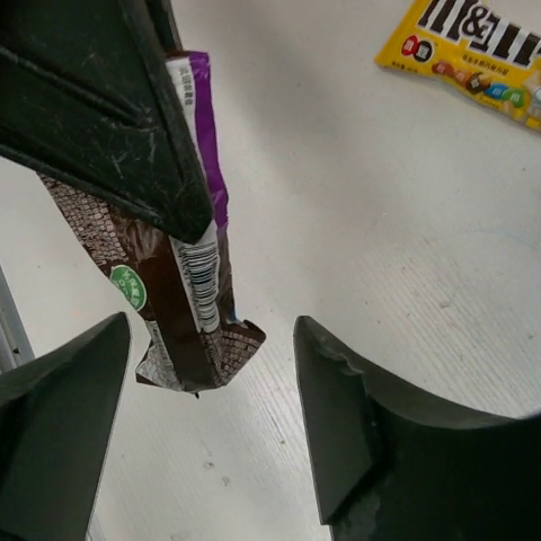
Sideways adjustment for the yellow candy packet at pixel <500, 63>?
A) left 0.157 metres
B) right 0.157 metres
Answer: B
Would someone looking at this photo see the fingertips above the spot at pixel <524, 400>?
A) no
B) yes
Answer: B
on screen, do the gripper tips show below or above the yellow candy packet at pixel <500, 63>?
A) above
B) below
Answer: B
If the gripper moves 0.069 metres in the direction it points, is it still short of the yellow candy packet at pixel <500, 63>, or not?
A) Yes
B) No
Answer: A
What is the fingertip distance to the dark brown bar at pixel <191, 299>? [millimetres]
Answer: 16 millimetres
